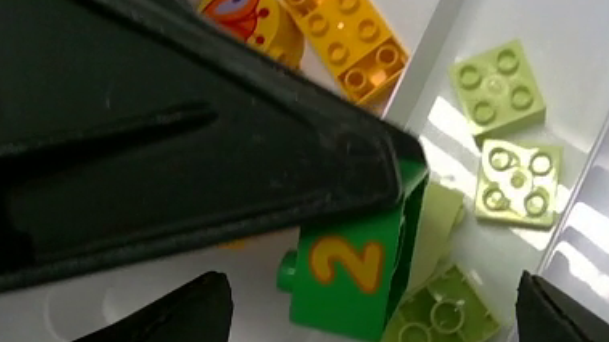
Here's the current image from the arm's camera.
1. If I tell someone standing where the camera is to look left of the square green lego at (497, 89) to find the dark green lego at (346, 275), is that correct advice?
Yes.
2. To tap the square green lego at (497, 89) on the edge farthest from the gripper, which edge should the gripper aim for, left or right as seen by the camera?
Right.
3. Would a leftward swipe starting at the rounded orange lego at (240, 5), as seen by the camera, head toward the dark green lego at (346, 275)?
No.
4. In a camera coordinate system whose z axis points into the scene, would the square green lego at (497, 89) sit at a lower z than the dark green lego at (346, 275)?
No.
